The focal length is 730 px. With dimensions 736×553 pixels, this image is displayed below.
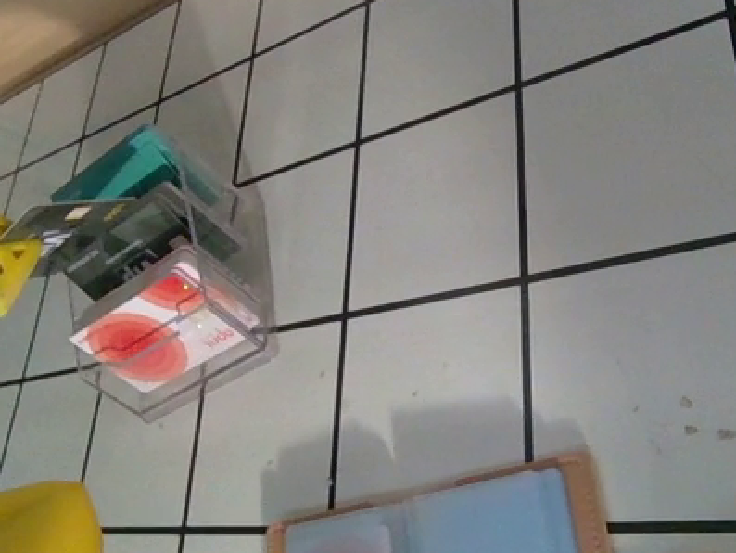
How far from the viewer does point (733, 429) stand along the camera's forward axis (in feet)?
0.783

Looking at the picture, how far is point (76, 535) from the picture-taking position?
3.71 inches

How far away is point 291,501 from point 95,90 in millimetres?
433

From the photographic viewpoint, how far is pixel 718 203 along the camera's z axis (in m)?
0.266

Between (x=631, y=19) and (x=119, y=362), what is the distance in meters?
0.313

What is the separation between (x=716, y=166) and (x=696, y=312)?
0.059m

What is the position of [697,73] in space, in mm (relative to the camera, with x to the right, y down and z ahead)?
(136, -84, 287)

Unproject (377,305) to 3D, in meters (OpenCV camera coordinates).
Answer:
(0.005, 0.014, 0.358)

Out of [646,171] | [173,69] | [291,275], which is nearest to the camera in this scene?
[646,171]

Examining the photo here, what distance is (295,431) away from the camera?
365 mm

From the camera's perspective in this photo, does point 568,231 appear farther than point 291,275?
No

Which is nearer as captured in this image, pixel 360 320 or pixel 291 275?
pixel 360 320

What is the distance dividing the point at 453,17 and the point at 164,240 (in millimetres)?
197

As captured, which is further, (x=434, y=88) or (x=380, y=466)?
(x=434, y=88)

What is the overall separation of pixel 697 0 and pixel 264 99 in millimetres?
274

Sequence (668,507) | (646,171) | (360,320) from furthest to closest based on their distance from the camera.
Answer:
(360,320)
(646,171)
(668,507)

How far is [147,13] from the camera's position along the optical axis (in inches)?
24.59

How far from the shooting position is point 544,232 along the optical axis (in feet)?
1.020

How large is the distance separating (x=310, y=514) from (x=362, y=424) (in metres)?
0.046

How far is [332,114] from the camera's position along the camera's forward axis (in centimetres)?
42.7

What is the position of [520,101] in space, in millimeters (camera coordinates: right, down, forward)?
(73, -84, 343)

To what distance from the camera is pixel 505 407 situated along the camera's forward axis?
0.297m

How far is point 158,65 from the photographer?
579mm
